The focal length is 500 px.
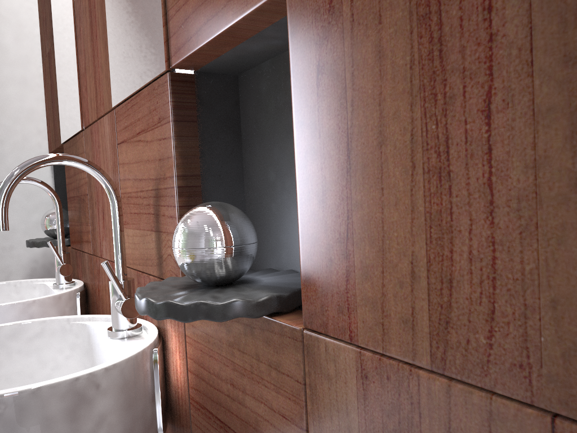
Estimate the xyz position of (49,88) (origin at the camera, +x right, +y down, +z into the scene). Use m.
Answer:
(-0.80, -0.43, 1.68)

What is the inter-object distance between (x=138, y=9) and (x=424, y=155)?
0.65 meters

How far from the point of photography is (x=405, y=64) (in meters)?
0.35

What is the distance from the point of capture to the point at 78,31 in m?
1.23

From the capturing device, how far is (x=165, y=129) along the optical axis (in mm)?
759

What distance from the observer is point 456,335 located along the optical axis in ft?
1.07

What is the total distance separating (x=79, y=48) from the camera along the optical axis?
1.23m

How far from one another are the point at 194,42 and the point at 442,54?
42 centimetres

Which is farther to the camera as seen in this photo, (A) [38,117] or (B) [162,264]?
(A) [38,117]

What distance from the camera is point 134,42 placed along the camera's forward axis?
0.84 m

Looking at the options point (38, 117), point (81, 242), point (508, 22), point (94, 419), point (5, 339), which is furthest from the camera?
point (38, 117)

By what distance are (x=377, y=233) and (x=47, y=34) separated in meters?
1.64

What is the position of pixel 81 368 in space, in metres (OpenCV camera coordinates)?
(-0.40, 0.29, 0.97)

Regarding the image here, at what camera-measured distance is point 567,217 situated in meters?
0.26

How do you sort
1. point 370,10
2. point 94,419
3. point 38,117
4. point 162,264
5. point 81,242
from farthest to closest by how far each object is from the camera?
1. point 38,117
2. point 81,242
3. point 162,264
4. point 94,419
5. point 370,10

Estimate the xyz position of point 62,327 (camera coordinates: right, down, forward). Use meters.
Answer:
(-0.44, 0.21, 0.96)

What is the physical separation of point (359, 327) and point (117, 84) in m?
0.75

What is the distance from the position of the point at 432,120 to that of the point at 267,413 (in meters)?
0.37

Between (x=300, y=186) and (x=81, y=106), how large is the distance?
990 mm

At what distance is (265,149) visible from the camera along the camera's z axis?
2.43 feet

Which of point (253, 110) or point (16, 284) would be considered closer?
point (253, 110)

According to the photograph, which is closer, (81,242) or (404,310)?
(404,310)

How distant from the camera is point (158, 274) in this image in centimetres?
84
